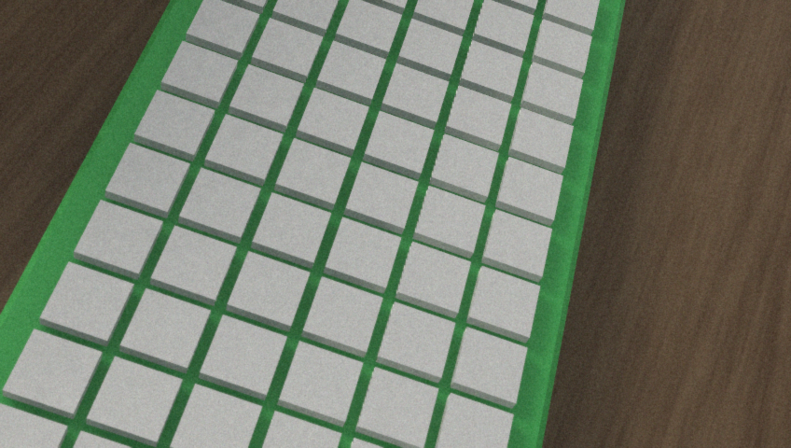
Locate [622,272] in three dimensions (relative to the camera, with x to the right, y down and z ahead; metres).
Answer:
(0.065, 0.014, 0.326)

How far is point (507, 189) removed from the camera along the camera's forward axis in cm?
31.1

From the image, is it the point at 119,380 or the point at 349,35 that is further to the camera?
the point at 349,35

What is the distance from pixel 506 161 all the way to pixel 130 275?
10.9 centimetres

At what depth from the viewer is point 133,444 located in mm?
251

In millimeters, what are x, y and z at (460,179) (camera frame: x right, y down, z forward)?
(17, -12, 309)

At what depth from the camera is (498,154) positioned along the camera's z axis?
1.038 ft

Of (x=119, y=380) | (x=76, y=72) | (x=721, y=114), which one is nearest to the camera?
(x=119, y=380)

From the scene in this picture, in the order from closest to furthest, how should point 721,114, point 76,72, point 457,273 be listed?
point 457,273 < point 76,72 < point 721,114

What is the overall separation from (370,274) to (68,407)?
0.260ft

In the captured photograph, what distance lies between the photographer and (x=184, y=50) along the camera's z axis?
0.311 metres

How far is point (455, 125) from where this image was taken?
31.9 cm

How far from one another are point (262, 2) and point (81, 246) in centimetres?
9.6

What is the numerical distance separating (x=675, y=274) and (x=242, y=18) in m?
0.143

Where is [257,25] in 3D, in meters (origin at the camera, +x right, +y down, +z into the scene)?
(-0.039, -0.056, 0.326)

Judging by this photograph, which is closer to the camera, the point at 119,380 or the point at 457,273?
the point at 119,380

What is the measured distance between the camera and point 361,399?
0.884 feet

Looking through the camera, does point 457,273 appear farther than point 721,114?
No

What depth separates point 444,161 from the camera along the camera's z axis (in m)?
0.311

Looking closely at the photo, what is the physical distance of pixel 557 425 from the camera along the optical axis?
294 mm

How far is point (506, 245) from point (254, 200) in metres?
0.067

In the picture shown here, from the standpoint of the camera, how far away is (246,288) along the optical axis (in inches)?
10.83
